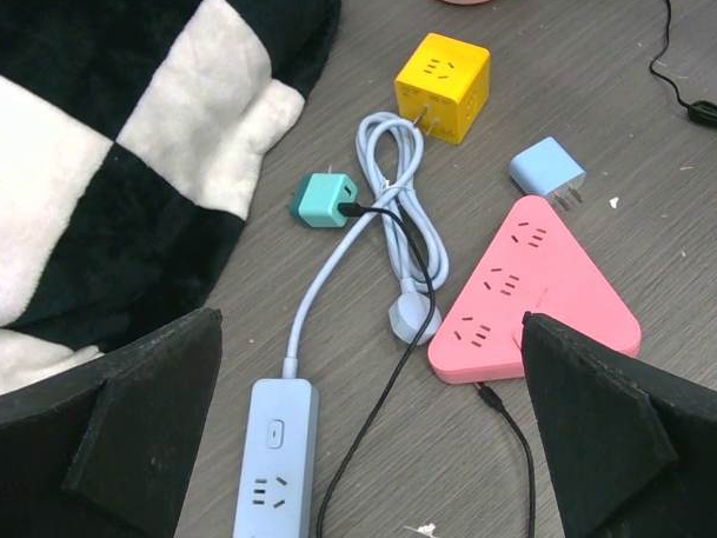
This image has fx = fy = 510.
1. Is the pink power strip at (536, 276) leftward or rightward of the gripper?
That's right.
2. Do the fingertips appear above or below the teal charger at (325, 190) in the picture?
The fingertips appear below the teal charger at (325, 190) in the picture.
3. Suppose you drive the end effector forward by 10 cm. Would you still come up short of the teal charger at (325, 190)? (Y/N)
Y
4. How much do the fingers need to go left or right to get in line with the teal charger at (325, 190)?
My estimate is 4.1 cm left.
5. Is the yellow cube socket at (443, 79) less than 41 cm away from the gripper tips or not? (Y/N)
Y
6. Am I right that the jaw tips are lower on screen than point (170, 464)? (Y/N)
N.
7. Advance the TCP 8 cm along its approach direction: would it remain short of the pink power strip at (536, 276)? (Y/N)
Y
